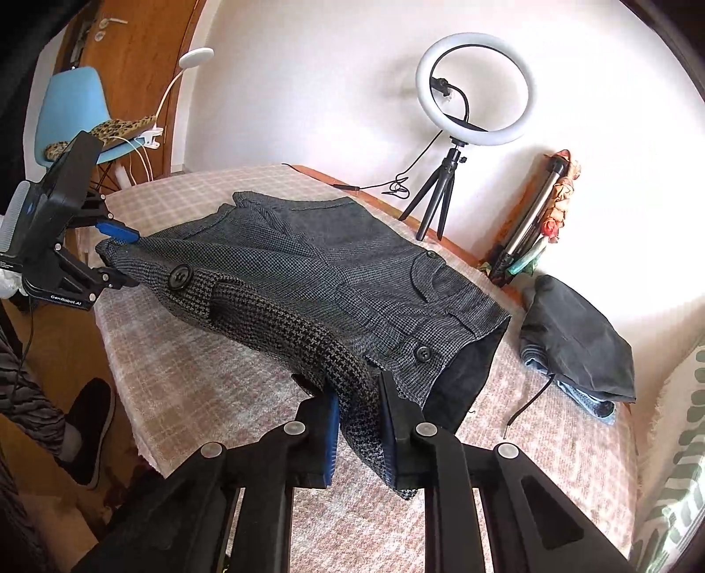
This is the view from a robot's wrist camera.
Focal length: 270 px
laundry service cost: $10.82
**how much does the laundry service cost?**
the laundry service costs $10.82.

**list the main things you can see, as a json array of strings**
["dark grey garment", "black grippers", "checked tablecloth", "ring light", "folded clothes", "light blue chair", "white lamp", "wooden door", "black shoe"]

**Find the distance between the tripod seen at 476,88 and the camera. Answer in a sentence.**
The camera's distance to the tripod seen at 476,88 comes out to 0.403 m.

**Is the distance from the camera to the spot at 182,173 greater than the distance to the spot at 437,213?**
yes

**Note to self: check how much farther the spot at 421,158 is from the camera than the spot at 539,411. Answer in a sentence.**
Relative to the spot at 539,411, the spot at 421,158 is further back by 0.291 m.

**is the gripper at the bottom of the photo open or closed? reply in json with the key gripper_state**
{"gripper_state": "closed on fabric"}

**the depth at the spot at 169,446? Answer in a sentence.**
Relative to the camera, the spot at 169,446 sits at a depth of 0.142 m.

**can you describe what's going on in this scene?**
a dark grey patterned garment with big buttons is spread on a table covered by a checked cloth, and black grippers are holding it from the front and the left. behind it are a ring light on a small stand, some folded clothes and a white wall. a light blue chair and a wooden door are at the back left, and part of a person's leg and shoe shows at the lower left.

